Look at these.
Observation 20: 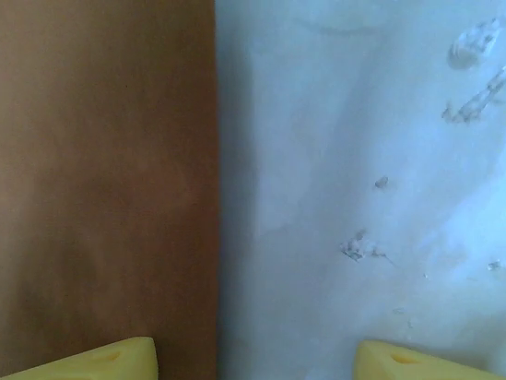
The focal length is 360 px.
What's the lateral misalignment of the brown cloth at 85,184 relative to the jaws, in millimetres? left: 46 millimeters
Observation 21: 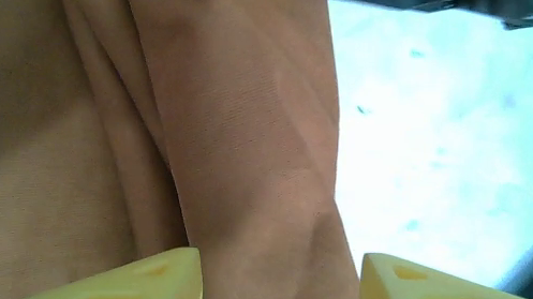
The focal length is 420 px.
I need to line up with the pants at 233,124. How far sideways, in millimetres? left: 15 millimeters
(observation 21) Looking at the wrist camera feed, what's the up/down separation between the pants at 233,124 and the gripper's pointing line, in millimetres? up: 14 millimeters
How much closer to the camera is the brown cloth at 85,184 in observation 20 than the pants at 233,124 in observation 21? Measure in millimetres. 30 millimeters
